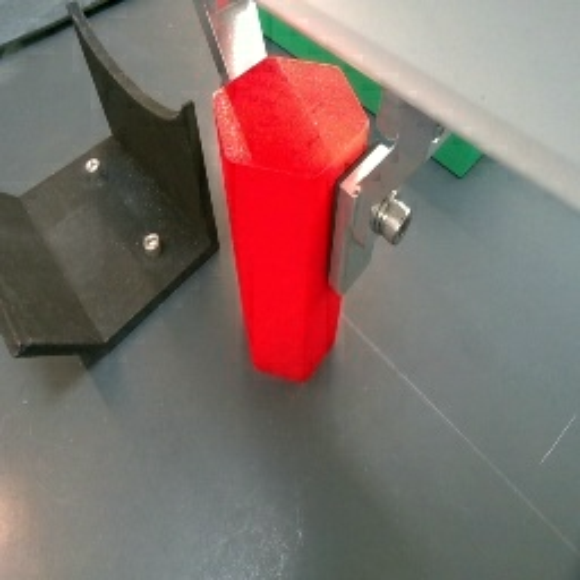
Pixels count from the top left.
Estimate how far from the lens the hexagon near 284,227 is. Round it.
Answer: 12 centimetres
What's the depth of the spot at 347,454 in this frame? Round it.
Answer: 16 centimetres
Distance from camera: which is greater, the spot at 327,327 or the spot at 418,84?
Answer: the spot at 327,327
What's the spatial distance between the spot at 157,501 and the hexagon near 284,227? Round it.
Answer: 11 centimetres
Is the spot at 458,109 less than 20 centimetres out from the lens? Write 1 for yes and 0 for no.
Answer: 1
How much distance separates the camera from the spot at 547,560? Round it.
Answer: 14 centimetres
